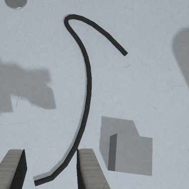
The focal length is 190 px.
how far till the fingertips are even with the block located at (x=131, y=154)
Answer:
1.4 in
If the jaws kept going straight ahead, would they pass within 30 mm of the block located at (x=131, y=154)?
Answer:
no
